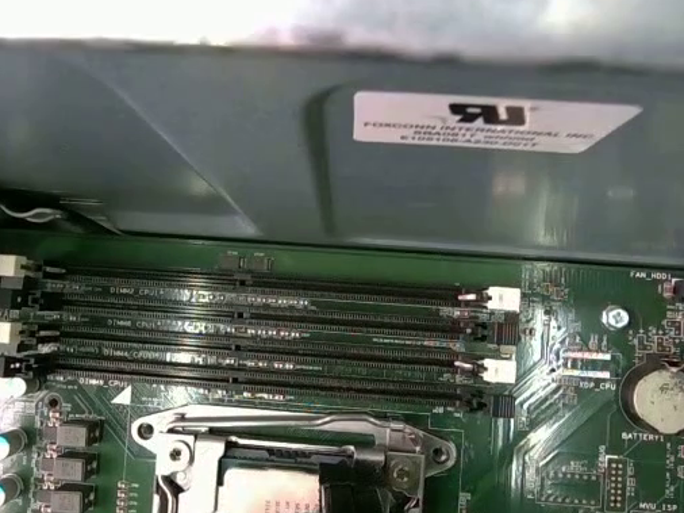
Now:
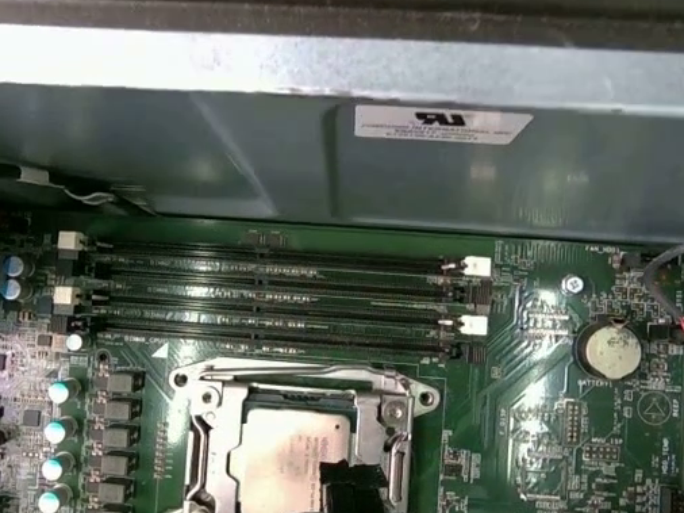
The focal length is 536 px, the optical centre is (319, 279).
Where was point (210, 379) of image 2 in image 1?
[180, 431]
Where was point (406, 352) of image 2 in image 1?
[415, 400]
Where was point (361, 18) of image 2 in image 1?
out of view
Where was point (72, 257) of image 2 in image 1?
[13, 286]
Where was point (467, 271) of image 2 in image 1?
[490, 304]
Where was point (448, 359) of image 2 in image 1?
[467, 409]
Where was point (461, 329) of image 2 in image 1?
[484, 375]
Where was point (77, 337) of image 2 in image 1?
[20, 381]
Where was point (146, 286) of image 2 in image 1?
[105, 318]
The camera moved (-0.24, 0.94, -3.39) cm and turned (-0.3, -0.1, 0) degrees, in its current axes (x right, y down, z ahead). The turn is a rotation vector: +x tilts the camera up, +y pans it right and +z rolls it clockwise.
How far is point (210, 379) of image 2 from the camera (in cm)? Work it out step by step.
Match in image 1: (180, 431)
Lens distortion: small
Corrected for the turn = (180, 431) rotated by (0.3, 0.1, 0) degrees = (181, 428)
Shift in y = 428 - 379 = 49 px
Pixels from centre = 428 - 279 = 149 px
Depth = (focal length × move down - pixels from centre × move ahead) / shift = (536 × 0.94 - 149 × (-3.39)) / 49 = (503.84 - (-505.11)) / 49 = 1008.95 / 49 = 20.6 cm
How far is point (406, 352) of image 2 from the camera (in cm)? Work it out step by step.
Match in image 1: (415, 400)
Lens distortion: small
Corrected for the turn = (415, 400) rotated by (0.3, 0.1, 0) degrees = (416, 397)
Shift in y = 397 - 352 = 45 px
Pixels from centre = 397 - 279 = 118 px
Depth = (focal length × move down - pixels from centre × move ahead) / shift = (536 × 0.94 - 118 × (-3.39)) / 45 = (503.84 - (-400.02)) / 45 = 903.86 / 45 = 20.1 cm
